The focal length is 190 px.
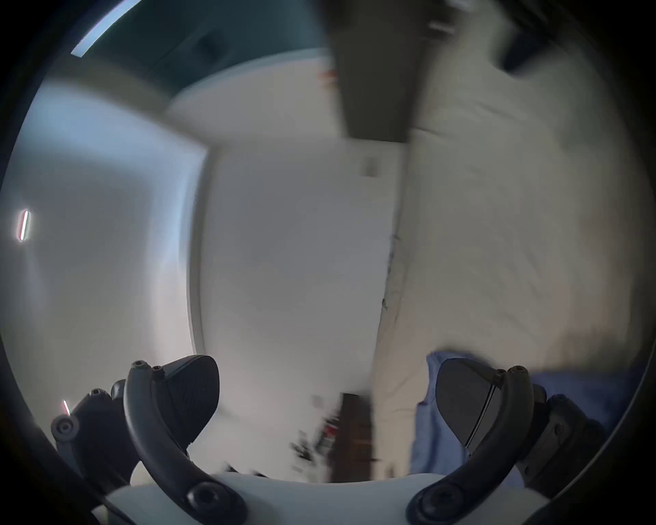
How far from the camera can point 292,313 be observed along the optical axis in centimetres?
161.3

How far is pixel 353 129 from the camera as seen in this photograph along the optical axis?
47.87 inches

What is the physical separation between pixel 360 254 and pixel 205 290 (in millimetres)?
1624

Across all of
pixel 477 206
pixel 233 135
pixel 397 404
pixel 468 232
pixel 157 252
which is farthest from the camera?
pixel 157 252

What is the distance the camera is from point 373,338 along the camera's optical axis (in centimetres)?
150.1

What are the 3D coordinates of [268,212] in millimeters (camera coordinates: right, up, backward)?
(-513, 437, -1567)

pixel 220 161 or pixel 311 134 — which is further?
pixel 220 161

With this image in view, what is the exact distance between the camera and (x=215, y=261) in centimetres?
172.9

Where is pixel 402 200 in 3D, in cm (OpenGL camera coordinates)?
(43.2, 36.6, -104.5)

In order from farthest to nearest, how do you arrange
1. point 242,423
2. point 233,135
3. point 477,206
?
point 242,423, point 233,135, point 477,206

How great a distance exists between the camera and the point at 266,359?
1723 millimetres

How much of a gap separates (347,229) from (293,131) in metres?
0.941

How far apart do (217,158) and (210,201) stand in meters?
0.461

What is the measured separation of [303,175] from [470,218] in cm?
140.7

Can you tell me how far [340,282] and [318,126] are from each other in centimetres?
124.4

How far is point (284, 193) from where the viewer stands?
1522 mm

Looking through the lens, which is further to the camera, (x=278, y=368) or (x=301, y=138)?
(x=278, y=368)

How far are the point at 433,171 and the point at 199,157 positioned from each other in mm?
2117

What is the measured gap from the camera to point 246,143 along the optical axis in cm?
150.1

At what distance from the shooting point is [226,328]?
5.866 ft

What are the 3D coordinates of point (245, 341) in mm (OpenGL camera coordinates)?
(-831, -786, -1749)

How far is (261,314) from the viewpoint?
167.5 centimetres

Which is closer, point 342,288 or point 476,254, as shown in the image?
point 476,254
